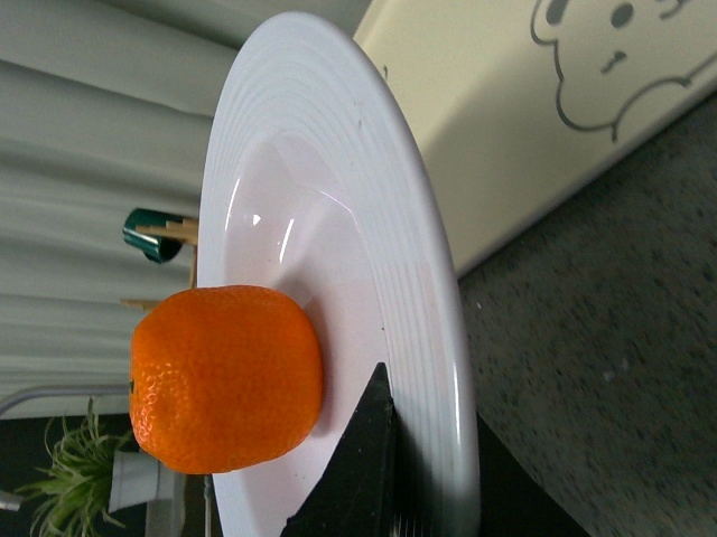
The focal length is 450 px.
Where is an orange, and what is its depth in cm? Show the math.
Position in the image: (227, 377)
Opposite edges: (130, 379), (322, 379)
Apparent span = 322 - 130 = 192 px
True span ~ 6.4 cm
Depth = focal length * true span / apparent span = 450 * 6.4 / 192 = 15.0 cm
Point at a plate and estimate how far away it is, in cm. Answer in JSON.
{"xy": [319, 213], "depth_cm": 16.3}
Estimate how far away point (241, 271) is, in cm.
21.4
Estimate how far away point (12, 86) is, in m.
0.461
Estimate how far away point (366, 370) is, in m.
0.143
